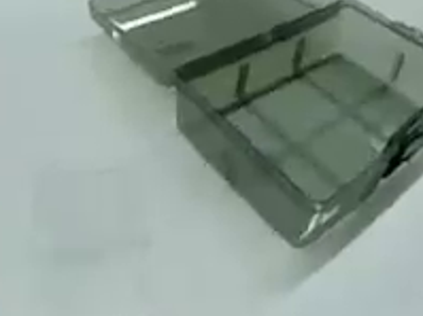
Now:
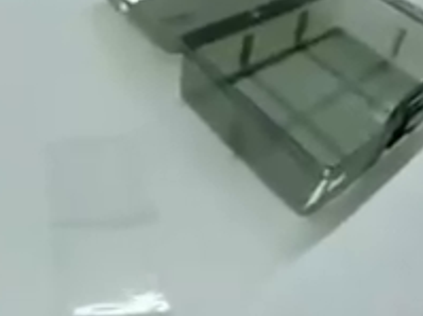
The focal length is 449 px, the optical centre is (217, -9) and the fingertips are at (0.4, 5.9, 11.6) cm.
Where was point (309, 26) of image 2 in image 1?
[306, 53]
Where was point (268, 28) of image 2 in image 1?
[265, 57]
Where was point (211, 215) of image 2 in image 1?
[204, 246]
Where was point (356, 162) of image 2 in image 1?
[351, 193]
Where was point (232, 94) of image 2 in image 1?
[224, 127]
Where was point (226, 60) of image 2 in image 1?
[219, 92]
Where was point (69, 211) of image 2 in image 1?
[64, 241]
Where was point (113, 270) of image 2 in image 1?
[108, 301]
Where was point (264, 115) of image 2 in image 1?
[255, 150]
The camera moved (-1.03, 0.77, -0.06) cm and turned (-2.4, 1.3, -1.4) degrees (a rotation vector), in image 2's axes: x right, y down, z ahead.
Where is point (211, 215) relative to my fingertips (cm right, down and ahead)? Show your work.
In image 1: (204, 246)
Lens distortion: large, but it has little effect on this depth
Corrected for the turn = (204, 246) rotated by (2.4, -1.3, 1.4) degrees = (188, 221)
Disparity in x = 188 - 211 = -23 px
Pixels from centre = 188 - 217 = -29 px
Depth = (focal length * move right - pixels from centre * move ahead) / disparity = (449 * (-1.03) - (-29) * (-0.06)) / (-23) = (-462.47 - 1.74) / (-23) = -464.21 / (-23) = 20.2 cm
Right of the camera ≈ -0.3 cm
Down from the camera ≈ 11.1 cm
From the fingertips = (right, down, depth) - fingertips = (-0.3, 11.1, 20.2) - (0.4, 5.9, 11.6) = (-0.7, 5.2, 8.6) cm
Would the fingertips close on that exact spot? no
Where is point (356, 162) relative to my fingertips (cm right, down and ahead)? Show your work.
In image 1: (351, 193)
Lens distortion: large, but it has little effect on this depth
Corrected for the turn = (351, 193) rotated by (2.4, -1.3, 1.4) degrees = (333, 173)
Disparity in x = 333 - 356 = -23 px
Pixels from centre = 333 - 217 = 116 px
Depth = (focal length * move right - pixels from centre * move ahead) / disparity = (449 * (-1.03) - 116 * (-0.06)) / (-23) = (-462.47 - (-6.96)) / (-23) = -455.51 / (-23) = 19.8 cm
Right of the camera ≈ 6.7 cm
Down from the camera ≈ 8.2 cm
From the fingertips = (right, down, depth) - fingertips = (6.7, 8.2, 19.8) - (0.4, 5.9, 11.6) = (6.3, 2.3, 8.2) cm
Would the fingertips close on that exact spot? no
